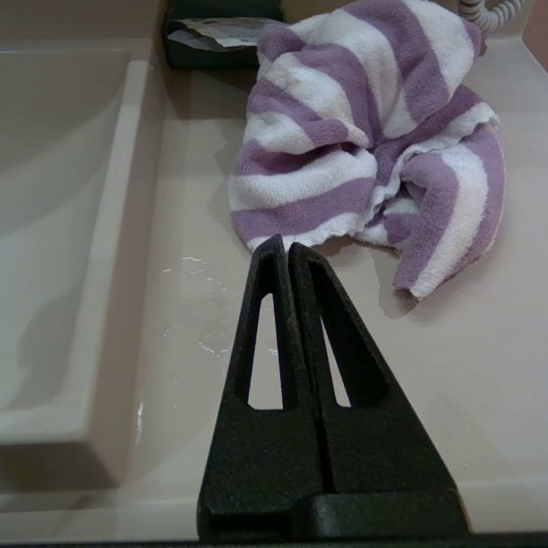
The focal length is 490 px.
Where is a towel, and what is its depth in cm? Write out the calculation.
Location: (370, 158)
Edge pixels: (247, 110), (503, 166)
Apparent size = √((503 - 247)² + (166 - 110)²) = 262 px
Physical size ≈ 16.6 cm
Distance = focal length × physical size / apparent size = 490 × 16.6 / 262 = 31.0 cm
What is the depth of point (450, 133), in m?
0.325
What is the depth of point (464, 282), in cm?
30.2
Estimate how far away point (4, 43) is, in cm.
38.5
